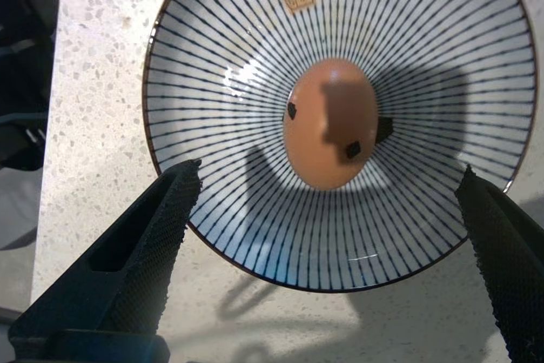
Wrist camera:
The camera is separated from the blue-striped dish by 174 mm.
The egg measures 42 mm across.
